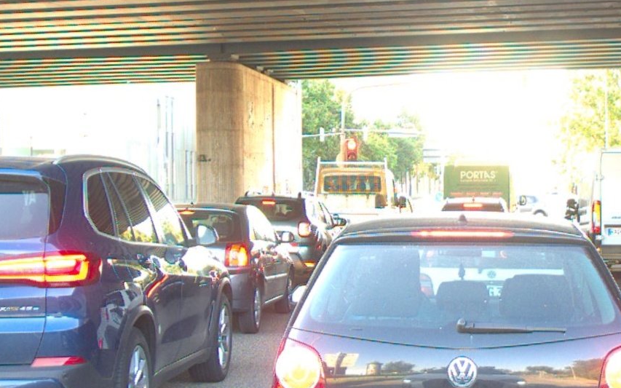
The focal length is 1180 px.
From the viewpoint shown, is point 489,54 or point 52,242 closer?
point 52,242

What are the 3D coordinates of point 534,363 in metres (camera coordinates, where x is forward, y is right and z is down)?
(4.29, 0.83, 0.60)

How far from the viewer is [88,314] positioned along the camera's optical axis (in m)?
6.53

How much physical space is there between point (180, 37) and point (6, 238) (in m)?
21.6

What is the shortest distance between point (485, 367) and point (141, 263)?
141 inches

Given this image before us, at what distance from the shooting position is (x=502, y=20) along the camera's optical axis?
2524cm

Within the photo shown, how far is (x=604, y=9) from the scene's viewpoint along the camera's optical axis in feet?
77.6

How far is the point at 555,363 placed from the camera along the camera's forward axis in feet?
14.1

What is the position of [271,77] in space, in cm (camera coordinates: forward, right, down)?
(3440, -112, -323)

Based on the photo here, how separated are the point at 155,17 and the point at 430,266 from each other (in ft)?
67.8

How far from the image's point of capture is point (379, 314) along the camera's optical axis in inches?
172

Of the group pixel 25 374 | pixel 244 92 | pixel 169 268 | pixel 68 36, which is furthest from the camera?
pixel 244 92

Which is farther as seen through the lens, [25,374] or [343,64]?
[343,64]

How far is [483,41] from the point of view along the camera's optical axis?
29.2m

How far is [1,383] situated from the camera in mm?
6307

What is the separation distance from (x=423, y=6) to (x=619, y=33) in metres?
7.43

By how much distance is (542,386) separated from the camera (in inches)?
168

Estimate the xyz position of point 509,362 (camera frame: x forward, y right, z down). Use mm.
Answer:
(4254, 725, 588)

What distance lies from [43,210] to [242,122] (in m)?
24.4

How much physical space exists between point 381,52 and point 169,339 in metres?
23.5

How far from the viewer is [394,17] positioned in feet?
81.8

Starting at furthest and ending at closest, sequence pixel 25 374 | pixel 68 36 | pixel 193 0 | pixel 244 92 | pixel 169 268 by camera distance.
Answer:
1. pixel 244 92
2. pixel 68 36
3. pixel 193 0
4. pixel 169 268
5. pixel 25 374

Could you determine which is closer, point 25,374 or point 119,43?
point 25,374
